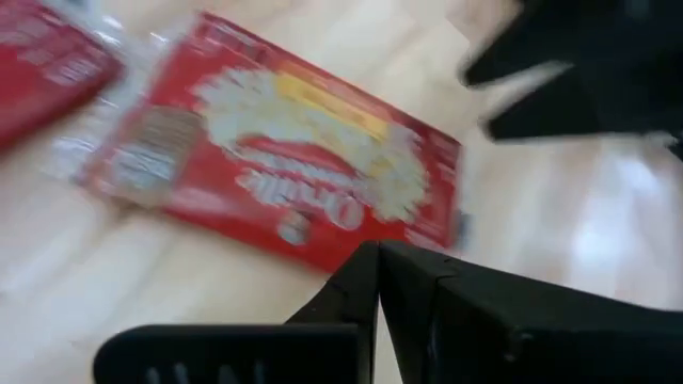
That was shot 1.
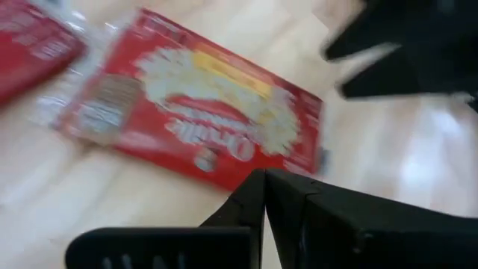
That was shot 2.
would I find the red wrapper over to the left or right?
left
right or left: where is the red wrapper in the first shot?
left
